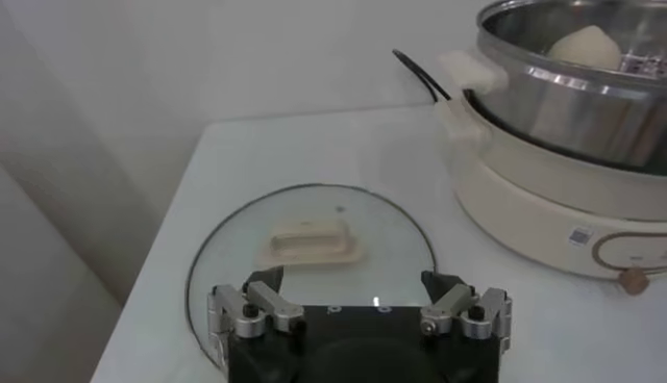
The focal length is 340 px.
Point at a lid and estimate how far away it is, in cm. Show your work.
Location: (350, 247)
Edge pixels: (187, 286), (421, 231)
Span in pixels = √((421 - 187)² + (286 - 231)²) = 240 px
Actual span ≈ 28.2 cm
Depth = focal length · actual span / span in pixels = 340 · 28.2 / 240 = 40.0 cm
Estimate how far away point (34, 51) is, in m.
0.547
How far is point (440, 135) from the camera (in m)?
0.595
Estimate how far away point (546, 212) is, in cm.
34.1
